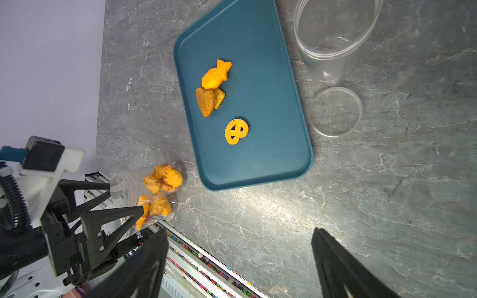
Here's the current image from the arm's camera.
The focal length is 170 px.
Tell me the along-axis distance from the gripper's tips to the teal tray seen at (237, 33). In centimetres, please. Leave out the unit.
28.6

